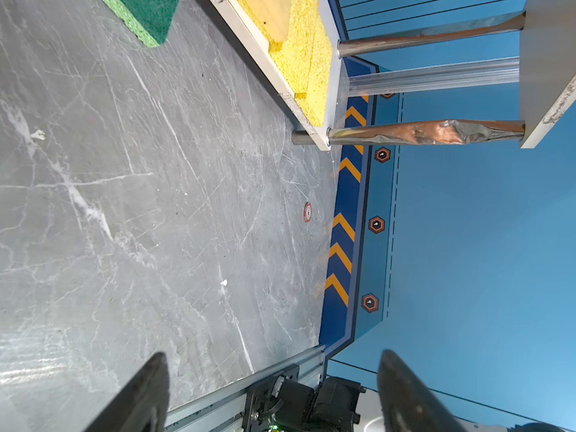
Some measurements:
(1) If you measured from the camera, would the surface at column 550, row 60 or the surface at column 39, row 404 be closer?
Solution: The surface at column 39, row 404.
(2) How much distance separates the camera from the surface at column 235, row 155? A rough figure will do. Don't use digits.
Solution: Thirty-eight centimetres.
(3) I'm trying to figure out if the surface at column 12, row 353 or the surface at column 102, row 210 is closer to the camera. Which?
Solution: The surface at column 12, row 353.
